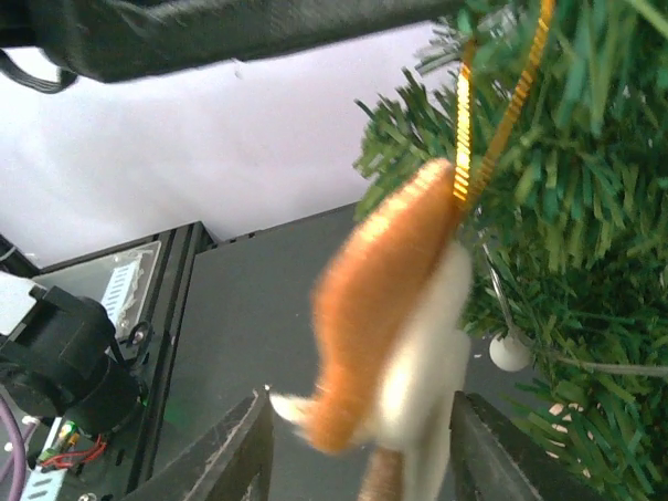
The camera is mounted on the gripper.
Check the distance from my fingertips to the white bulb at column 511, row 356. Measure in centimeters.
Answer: 9.1
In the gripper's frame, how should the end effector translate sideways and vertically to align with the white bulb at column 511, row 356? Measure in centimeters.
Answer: right by 5.8; down by 3.1
